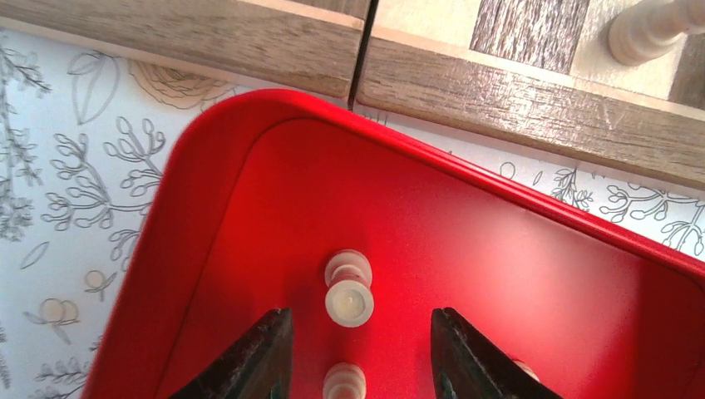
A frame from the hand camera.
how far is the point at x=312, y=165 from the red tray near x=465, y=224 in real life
It comes to 5.8 cm.
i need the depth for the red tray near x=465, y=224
12.8 cm from the camera.
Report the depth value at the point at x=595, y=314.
Around 13.2 cm.
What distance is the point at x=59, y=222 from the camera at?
I'd say 12.9 cm.
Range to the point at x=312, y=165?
Close to 12.5 cm.
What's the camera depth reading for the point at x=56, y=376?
It's about 13.5 cm away.
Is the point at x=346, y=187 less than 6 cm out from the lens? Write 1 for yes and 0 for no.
0
